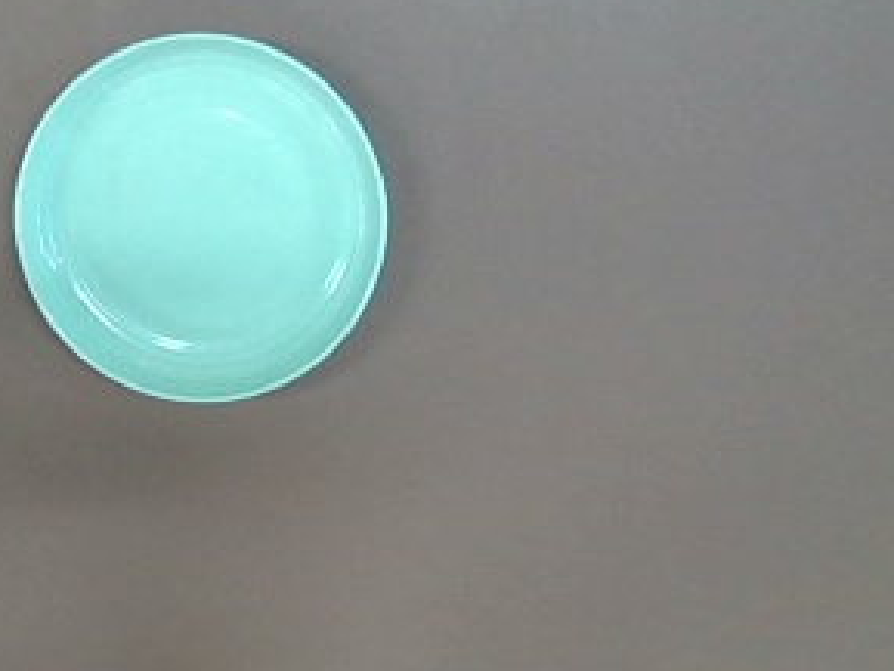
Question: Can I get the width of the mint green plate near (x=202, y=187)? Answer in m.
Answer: Somewhere near 0.197 m.

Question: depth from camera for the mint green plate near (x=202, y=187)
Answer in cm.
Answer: Around 65.4 cm.

